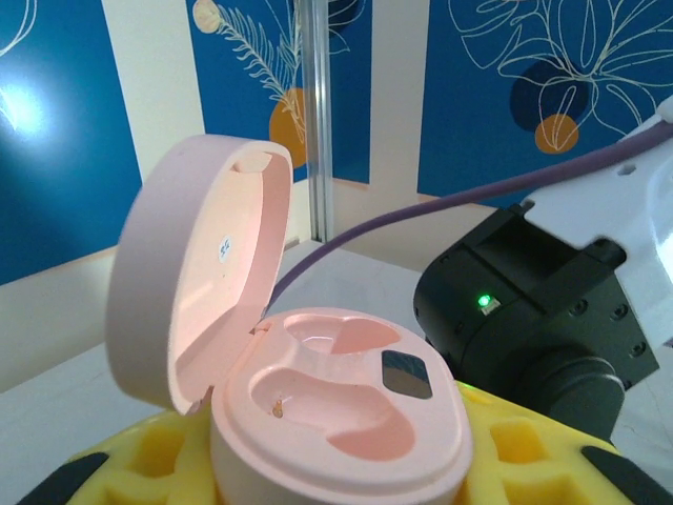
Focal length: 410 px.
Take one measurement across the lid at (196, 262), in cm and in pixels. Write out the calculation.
Real size: about 3.9 cm
Endpoints: (158, 405), (230, 137)
Size in the image = sqrt((230 - 158)^2 + (405 - 137)^2) = 278 px
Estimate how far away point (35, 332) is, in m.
0.55
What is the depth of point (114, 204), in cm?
59.5
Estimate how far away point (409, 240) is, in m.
0.87
